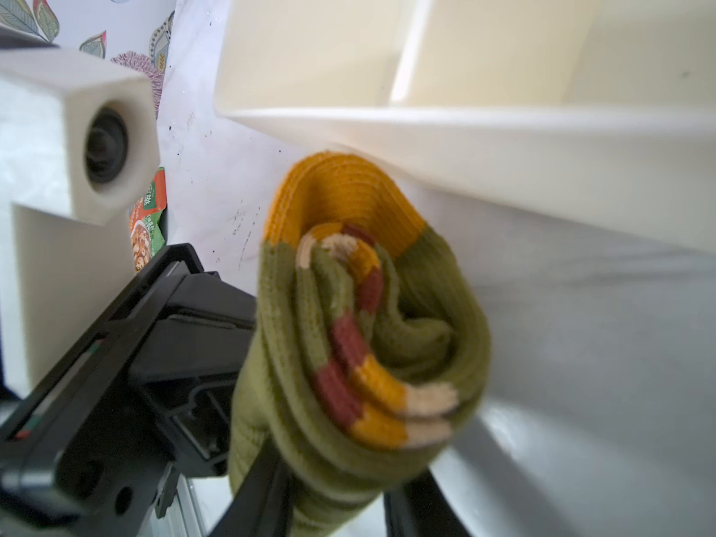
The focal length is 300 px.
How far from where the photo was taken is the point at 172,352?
0.095 m

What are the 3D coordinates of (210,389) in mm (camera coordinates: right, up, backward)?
(-49, -37, -97)

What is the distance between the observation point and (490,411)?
99mm

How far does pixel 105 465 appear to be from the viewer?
0.267 feet

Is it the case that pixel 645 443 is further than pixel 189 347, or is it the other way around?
pixel 189 347

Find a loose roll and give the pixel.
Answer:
[358,348]

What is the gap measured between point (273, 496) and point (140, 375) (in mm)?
55

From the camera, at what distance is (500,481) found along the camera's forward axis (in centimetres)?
9.6

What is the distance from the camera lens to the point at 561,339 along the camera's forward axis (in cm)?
8.7

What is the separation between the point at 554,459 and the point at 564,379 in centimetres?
2.1

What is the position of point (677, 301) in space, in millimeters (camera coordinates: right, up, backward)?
(70, -7, -72)

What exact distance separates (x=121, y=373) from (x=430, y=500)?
9.1 cm

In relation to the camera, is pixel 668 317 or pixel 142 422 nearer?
pixel 668 317

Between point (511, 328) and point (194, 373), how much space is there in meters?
0.098

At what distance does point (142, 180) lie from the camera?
0.277 feet

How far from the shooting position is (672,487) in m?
0.073

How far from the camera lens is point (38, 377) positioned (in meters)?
0.084
